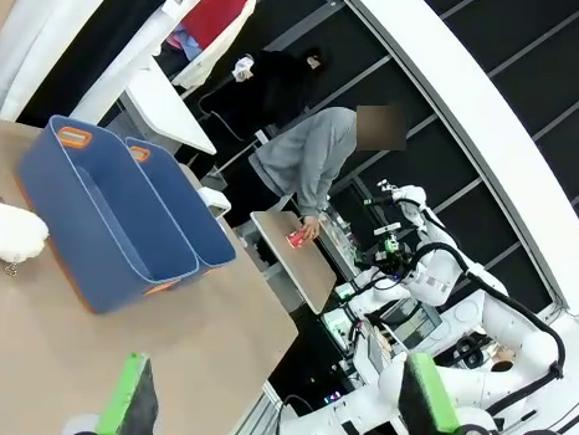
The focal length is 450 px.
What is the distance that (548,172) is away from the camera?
3.916 metres

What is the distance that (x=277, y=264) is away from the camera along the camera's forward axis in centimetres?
228.4

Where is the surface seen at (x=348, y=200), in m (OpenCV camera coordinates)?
(0.612, -0.176, 4.634)

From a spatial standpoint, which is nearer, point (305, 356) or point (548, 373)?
point (548, 373)

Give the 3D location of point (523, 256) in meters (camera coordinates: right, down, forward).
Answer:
(2.448, 0.381, 4.259)

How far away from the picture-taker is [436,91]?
13.596 feet

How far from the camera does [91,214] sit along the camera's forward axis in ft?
1.671

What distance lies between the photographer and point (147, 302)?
65.9 cm

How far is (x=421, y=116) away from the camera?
442.6 centimetres

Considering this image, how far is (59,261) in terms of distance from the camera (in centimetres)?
52.9

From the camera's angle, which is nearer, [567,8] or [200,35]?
[200,35]

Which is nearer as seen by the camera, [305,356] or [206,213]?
[206,213]

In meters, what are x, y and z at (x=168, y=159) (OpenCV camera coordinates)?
(-0.246, -0.119, 0.892)

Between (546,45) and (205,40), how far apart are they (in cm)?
357.1

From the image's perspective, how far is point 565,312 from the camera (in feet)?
12.852

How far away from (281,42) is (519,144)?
8.852 ft

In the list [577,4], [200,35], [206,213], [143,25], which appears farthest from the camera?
[577,4]

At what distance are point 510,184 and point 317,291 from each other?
8.988 ft

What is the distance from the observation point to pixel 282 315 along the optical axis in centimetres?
117.8

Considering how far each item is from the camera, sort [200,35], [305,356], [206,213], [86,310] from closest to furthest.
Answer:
[86,310] → [206,213] → [305,356] → [200,35]

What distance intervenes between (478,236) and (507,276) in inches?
20.81

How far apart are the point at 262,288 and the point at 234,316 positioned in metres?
0.265

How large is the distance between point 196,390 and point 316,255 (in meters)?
2.223
